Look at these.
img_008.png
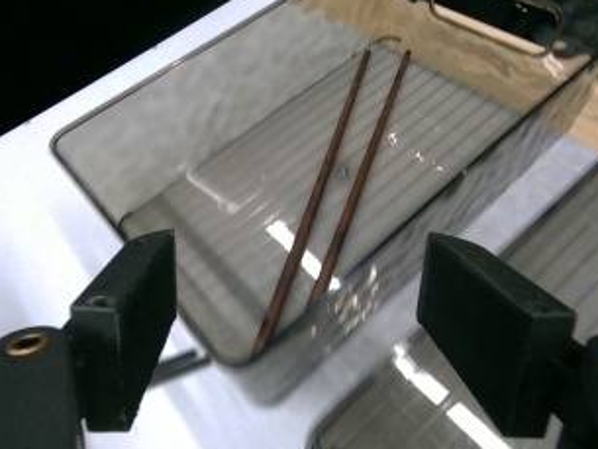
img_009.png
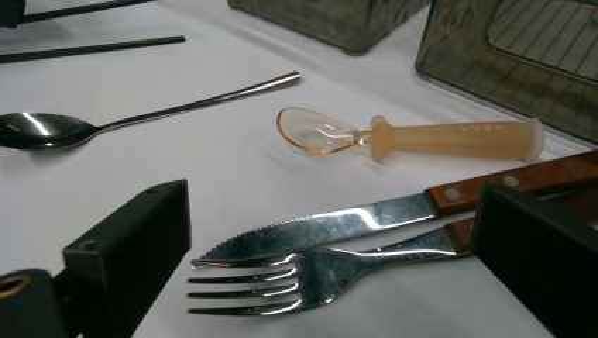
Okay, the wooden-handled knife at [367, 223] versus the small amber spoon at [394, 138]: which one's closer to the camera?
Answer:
The wooden-handled knife
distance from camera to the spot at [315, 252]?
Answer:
5.1 in
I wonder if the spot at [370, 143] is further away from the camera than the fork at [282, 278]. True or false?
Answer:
True
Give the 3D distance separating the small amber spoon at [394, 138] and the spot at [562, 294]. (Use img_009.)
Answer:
4.0 in
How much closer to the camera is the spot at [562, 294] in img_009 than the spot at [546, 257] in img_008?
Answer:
6.6 in
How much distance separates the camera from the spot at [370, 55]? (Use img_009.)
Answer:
8.5 in
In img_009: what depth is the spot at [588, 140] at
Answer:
6.0 in
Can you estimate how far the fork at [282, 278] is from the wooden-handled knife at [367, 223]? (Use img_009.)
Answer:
1.7 in
